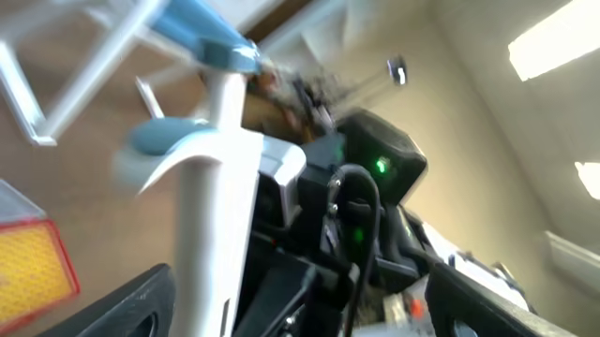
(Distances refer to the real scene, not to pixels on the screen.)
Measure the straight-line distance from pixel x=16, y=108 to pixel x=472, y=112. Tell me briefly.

3.98 meters

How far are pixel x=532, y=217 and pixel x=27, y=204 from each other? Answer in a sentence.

I get 4.34 meters.

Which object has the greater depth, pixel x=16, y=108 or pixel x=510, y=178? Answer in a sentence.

That's pixel x=510, y=178.

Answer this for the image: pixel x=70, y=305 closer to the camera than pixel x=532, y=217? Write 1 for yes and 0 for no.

1

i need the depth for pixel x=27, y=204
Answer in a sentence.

It's about 0.36 meters away.

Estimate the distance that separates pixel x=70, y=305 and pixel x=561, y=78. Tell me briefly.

~3.52 meters

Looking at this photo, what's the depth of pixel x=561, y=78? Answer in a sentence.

Its depth is about 2.58 meters.

